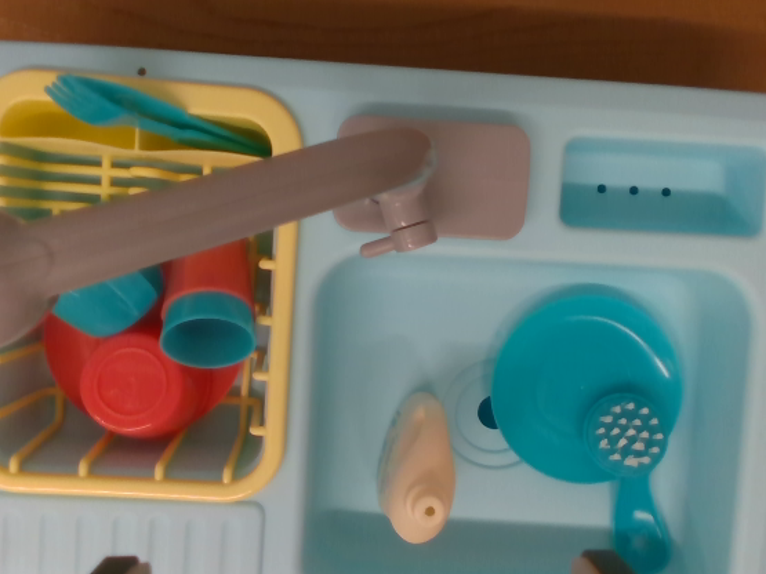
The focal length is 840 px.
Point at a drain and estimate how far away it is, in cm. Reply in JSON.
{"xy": [476, 440], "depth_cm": 45.2}
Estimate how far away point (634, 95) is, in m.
0.378
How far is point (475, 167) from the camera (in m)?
0.363
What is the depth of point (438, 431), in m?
0.395
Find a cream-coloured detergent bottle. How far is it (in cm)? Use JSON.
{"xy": [418, 476], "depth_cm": 36.3}
